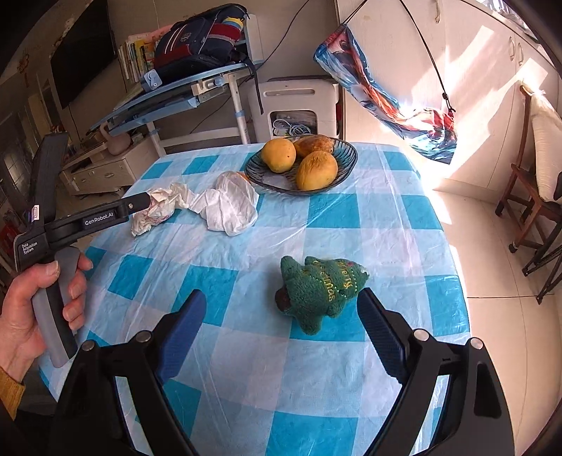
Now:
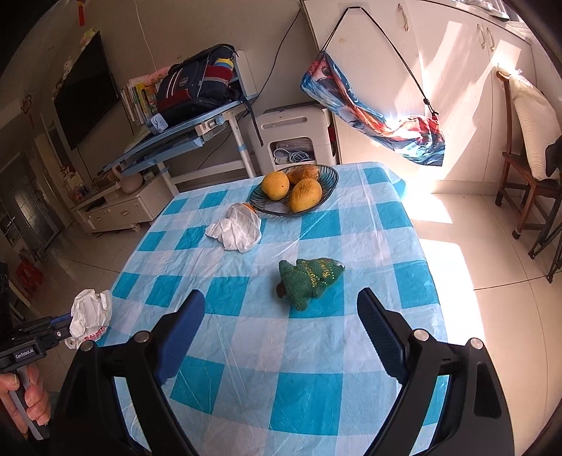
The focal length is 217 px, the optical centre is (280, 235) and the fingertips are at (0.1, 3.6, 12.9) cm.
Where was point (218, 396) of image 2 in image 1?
[193, 430]
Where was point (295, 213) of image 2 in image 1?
[303, 191]
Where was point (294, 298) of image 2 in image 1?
[302, 316]
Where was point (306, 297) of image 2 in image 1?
[319, 316]
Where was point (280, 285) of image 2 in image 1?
[282, 291]
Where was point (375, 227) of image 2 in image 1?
[402, 224]
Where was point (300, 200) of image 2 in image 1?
[311, 175]
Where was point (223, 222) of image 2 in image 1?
[209, 193]
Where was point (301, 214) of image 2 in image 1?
[309, 194]
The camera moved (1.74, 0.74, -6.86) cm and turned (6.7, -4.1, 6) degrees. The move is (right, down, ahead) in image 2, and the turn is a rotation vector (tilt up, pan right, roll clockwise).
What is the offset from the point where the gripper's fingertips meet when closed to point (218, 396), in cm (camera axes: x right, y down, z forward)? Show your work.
In image 1: (193, 430)
Lens distortion: too large to triangulate
Depth ~ 15.2 cm
Right of the camera ~ -5.8 cm
Down from the camera ~ 14.8 cm
Offset = (right, down, depth) - fingertips = (-5.8, 14.8, 15.2) - (0.1, 3.6, 12.9) = (-5.9, 11.2, 2.3) cm
Between the fingers? no
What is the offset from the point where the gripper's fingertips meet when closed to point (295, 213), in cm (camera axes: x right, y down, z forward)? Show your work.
In image 1: (303, 191)
Lens distortion: small
With the camera's turn undone = (303, 191) rotated by (-6.7, 4.1, -6) degrees = (315, 214)
Disparity in x = 315 - 295 = 20 px
Pixels from centre = 315 - 280 = 35 px
Depth = (focal length * move right - pixels from centre * move ahead) / disparity = (217 * 1.74 - 35 * (-6.86)) / 20 = (377.58 - (-240.1)) / 20 = 617.68 / 20 = 30.9 cm
Right of the camera = (x - centre x) * depth / focal length = (295 - 280) * 30.9 / 217 = 2.1 cm
Down from the camera = (y - centre y) * depth / focal length = (213 - 235) * 30.9 / 217 = -3.1 cm
Offset = (right, down, depth) - fingertips = (2.1, -3.1, 30.9) - (0.1, 3.6, 12.9) = (2.0, -6.7, 18.0) cm
Between the fingers? no
